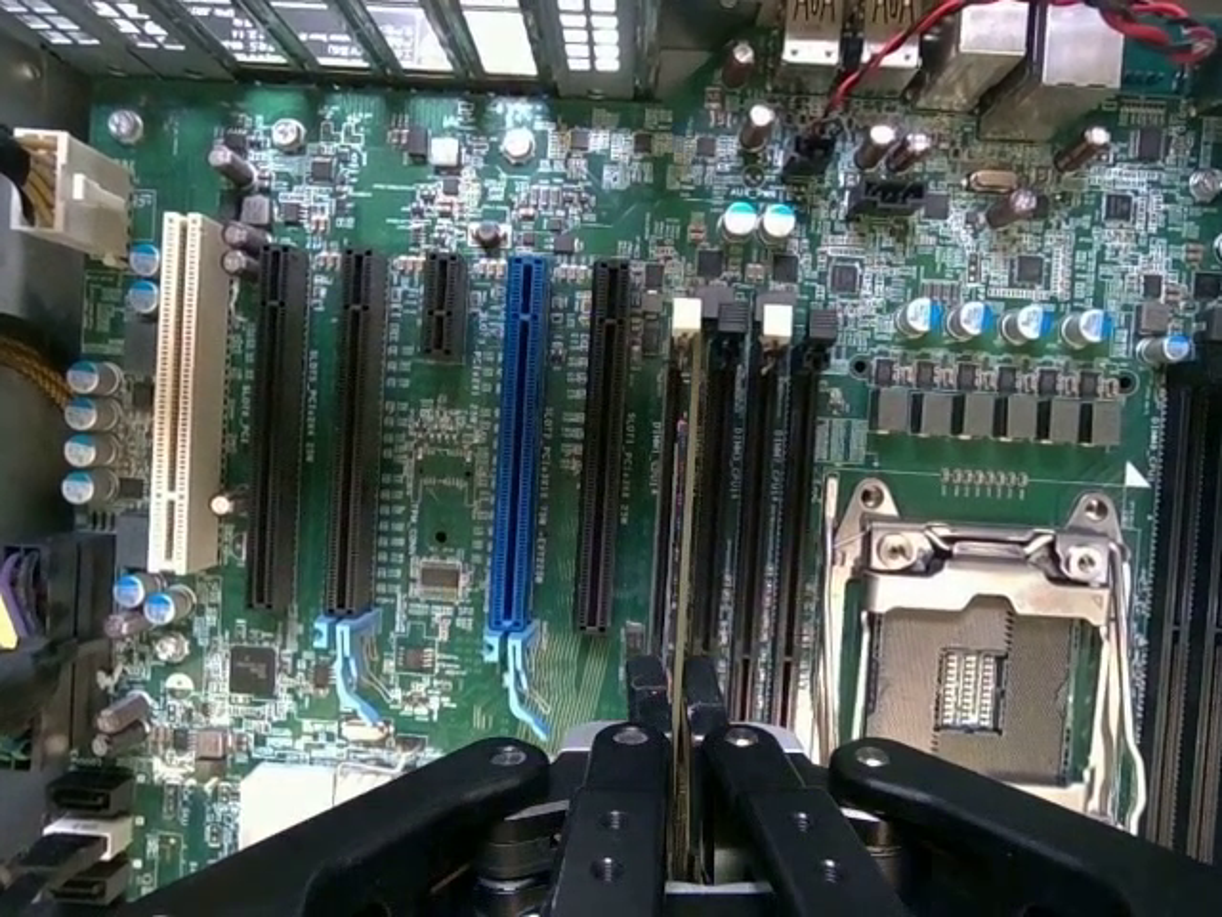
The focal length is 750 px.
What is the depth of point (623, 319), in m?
0.18
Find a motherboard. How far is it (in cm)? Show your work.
Location: (493, 400)
Edge pixels: (65, 488), (1159, 456)
Span in pixels = √((1159 - 65)² + (488 - 456)²) = 1094 px
Physical span ≈ 27.1 cm
Distance = focal length × physical span / span in pixels = 750 × 27.1 / 1094 = 18.6 cm
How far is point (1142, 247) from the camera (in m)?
0.18
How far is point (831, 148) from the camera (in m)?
0.17
